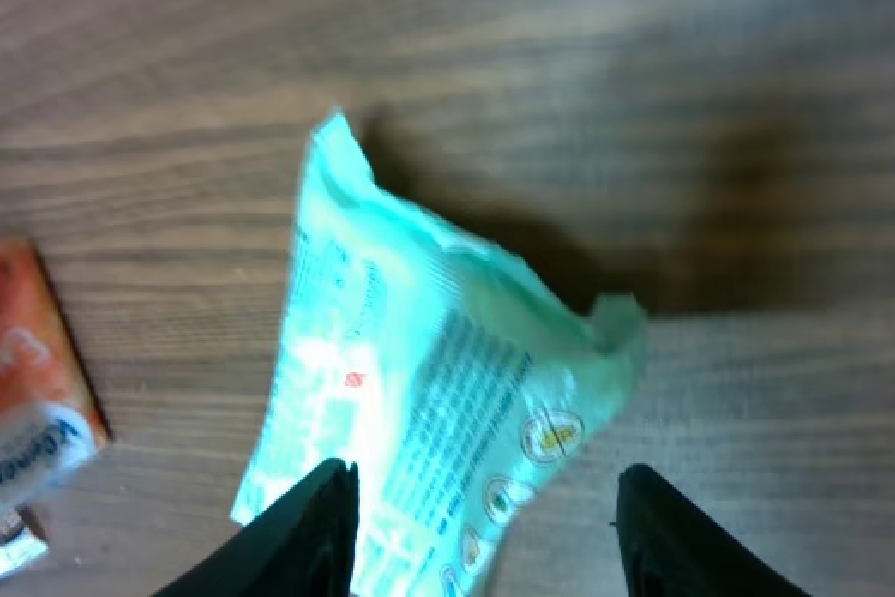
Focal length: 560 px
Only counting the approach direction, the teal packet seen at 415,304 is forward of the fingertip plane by 0.031 m.
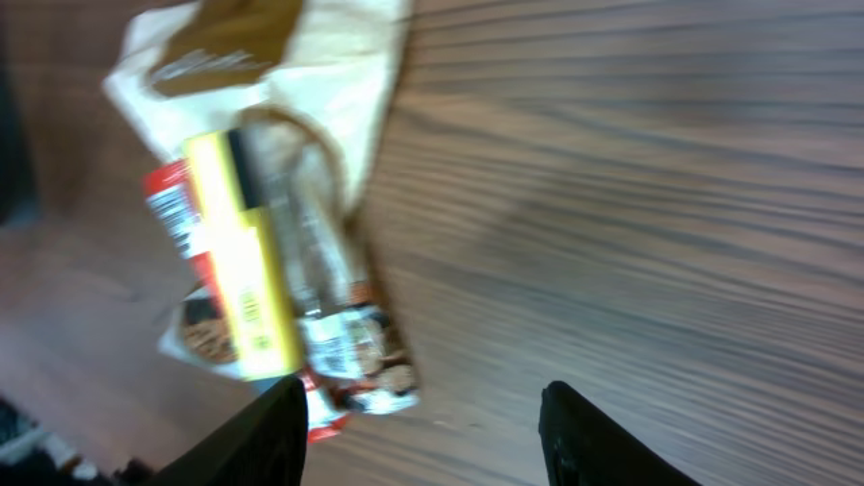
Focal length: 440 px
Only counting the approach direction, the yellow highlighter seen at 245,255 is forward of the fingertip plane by 0.093 m.
